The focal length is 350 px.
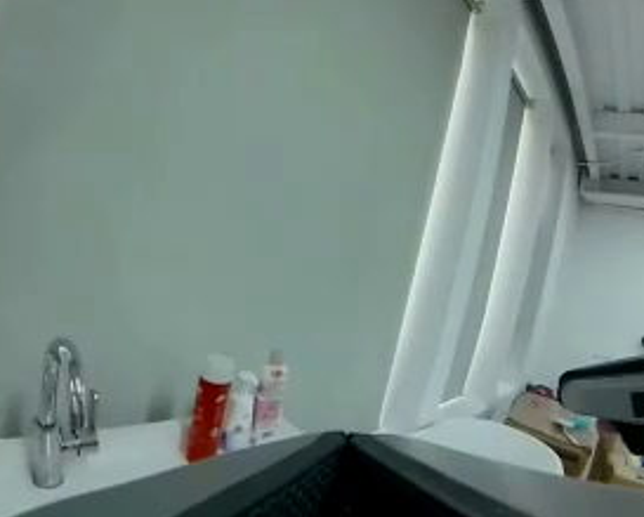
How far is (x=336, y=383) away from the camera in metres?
1.220

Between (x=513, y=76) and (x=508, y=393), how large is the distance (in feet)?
7.373

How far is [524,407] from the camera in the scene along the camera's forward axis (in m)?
1.840

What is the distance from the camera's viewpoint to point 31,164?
0.515 metres

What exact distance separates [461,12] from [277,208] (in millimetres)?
1346

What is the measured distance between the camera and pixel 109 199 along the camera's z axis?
62.4 centimetres

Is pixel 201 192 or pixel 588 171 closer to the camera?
pixel 201 192

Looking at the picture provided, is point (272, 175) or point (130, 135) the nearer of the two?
point (130, 135)

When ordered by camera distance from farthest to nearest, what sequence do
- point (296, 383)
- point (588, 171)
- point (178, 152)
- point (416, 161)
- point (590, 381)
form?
point (588, 171), point (416, 161), point (296, 383), point (178, 152), point (590, 381)

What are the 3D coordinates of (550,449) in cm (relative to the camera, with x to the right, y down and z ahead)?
(106.2, 91.3, 135.9)

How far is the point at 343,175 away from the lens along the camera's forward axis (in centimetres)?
105.7

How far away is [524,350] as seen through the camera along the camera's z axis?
256.3cm

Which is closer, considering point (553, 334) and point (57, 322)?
point (57, 322)

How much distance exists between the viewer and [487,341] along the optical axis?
213.5cm

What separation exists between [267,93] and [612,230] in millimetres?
3998

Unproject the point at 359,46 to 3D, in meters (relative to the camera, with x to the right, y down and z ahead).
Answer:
(0.107, -0.656, 0.995)

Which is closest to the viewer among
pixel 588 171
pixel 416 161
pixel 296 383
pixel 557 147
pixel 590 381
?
pixel 590 381

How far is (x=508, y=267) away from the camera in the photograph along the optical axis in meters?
2.110

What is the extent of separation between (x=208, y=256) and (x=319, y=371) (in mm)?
571

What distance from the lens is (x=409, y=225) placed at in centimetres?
136.5

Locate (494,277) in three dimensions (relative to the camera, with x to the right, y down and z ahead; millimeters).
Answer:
(1121, 125, 2157)

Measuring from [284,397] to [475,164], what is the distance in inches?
45.72

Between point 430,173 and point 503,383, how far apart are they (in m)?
1.922
